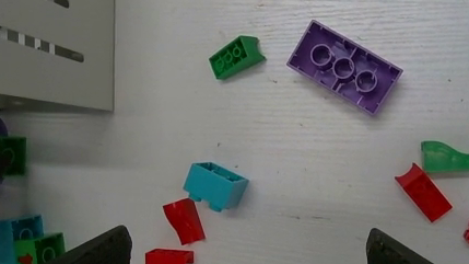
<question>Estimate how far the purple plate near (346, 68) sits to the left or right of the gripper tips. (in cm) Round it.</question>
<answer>right: 6cm</answer>
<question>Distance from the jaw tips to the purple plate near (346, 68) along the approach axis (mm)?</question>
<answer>146mm</answer>
